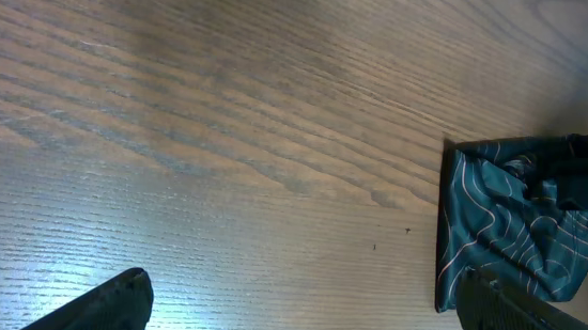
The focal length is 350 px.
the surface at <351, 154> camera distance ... 293 mm.
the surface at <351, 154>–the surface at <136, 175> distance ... 165 mm.
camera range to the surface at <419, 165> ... 322 mm.
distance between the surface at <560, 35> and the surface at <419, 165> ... 254 mm.
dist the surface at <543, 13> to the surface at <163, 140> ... 423 mm.
